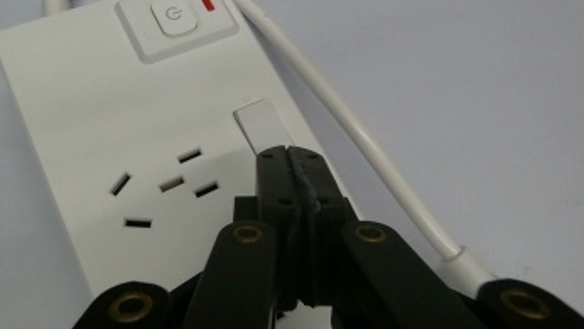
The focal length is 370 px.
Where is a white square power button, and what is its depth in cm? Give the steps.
Location: (173, 10)
Endpoints: (159, 22), (189, 7)
Apparent size = sqrt((189 - 159)^2 + (22 - 7)^2) = 34 px
Physical size: about 1.3 cm
Depth = focal length * physical size / apparent size = 370 * 1.3 / 34 = 14.1 cm
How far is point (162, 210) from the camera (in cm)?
11.4
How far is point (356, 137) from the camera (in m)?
0.13
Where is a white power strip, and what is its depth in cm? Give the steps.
Location: (152, 98)
Endpoints: (45, 175), (281, 83)
Apparent size = sqrt((281 - 45)^2 + (175 - 83)^2) = 253 px
Physical size: about 8.4 cm
Depth = focal length * physical size / apparent size = 370 * 8.4 / 253 = 12.3 cm
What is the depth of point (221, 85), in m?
0.13
